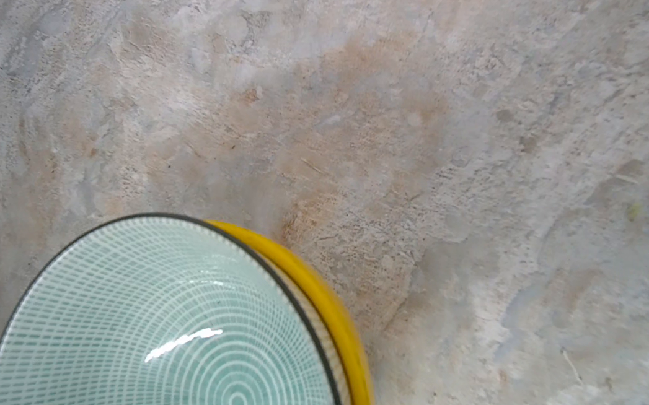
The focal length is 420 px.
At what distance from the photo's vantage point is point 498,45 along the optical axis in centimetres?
16.3

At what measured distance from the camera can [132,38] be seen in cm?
22.4

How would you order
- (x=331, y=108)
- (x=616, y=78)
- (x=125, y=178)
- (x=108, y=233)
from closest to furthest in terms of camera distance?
(x=108, y=233), (x=616, y=78), (x=331, y=108), (x=125, y=178)

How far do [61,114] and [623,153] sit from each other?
10.53 inches

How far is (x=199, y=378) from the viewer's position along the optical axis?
0.14 metres

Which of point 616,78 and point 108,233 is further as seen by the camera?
point 616,78

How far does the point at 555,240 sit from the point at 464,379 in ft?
0.20

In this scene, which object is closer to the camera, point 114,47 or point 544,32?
point 544,32

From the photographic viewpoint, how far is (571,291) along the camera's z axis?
5.72 inches

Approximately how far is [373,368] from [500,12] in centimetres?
14.4

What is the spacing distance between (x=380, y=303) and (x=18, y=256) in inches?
7.87

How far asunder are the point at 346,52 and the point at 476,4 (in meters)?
0.06

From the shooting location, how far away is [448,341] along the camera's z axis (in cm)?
15.9

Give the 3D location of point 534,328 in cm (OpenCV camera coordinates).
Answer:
(7.7, 4.3, 14.9)

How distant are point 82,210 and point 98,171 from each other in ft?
0.07

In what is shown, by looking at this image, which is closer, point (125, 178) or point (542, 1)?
point (542, 1)

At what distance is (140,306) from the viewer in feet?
0.44

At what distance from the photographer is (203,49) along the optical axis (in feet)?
0.69

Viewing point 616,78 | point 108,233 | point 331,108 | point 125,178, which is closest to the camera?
point 108,233

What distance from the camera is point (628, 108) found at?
14.4cm

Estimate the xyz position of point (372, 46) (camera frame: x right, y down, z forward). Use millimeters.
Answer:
(21, -64, 182)

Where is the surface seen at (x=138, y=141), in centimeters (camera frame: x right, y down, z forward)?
(-9.3, -2.9, 21.7)

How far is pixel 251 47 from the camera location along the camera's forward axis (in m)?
0.20
